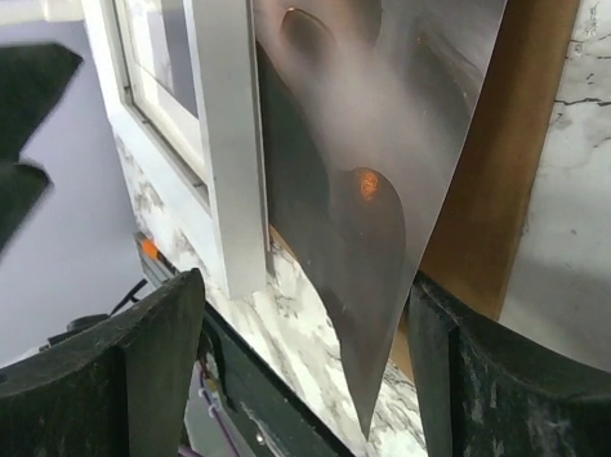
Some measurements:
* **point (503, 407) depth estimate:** 2.6 inches
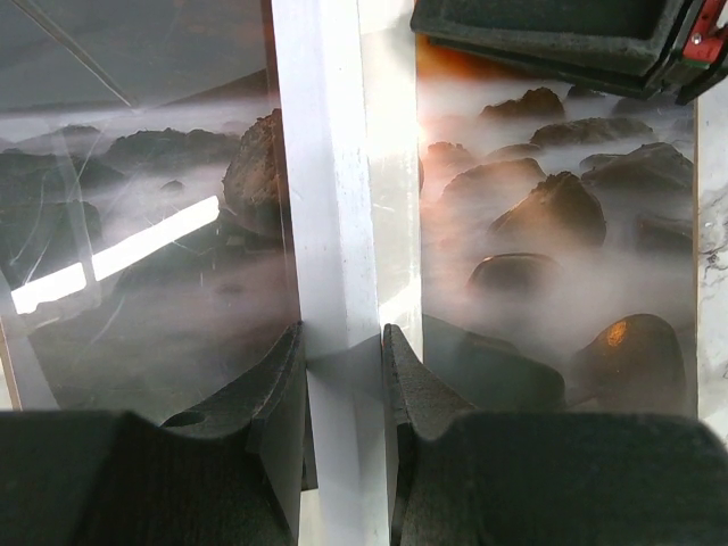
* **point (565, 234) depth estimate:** 7.9 inches
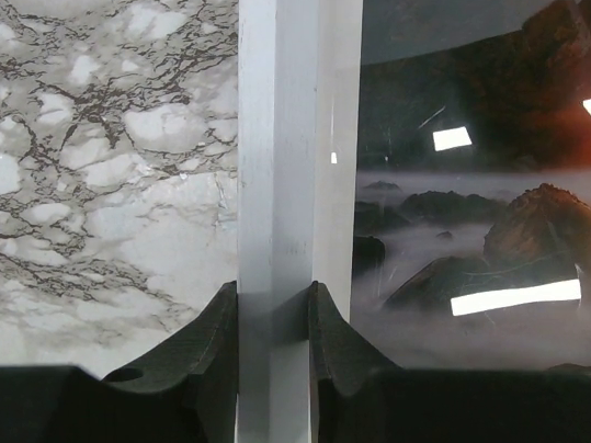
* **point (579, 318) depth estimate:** 7.5 inches
